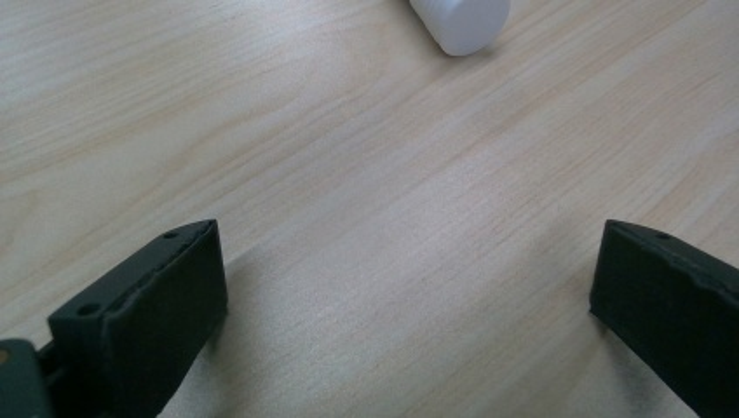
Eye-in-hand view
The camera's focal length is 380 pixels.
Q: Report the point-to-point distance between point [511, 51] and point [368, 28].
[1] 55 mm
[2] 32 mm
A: [1] 55 mm
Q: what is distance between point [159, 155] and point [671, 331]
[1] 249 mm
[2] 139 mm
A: [2] 139 mm
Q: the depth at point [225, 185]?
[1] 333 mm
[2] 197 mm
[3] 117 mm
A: [3] 117 mm
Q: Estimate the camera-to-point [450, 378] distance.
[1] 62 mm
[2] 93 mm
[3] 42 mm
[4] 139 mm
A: [2] 93 mm
